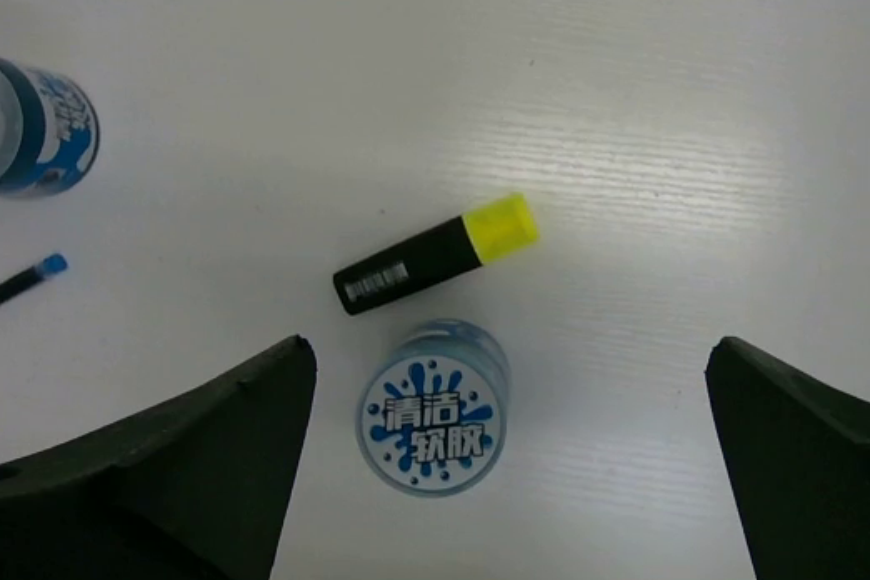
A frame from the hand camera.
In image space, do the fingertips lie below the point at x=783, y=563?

no

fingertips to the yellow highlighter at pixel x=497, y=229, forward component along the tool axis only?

about 13.8cm

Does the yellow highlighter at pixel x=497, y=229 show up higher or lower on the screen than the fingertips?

higher

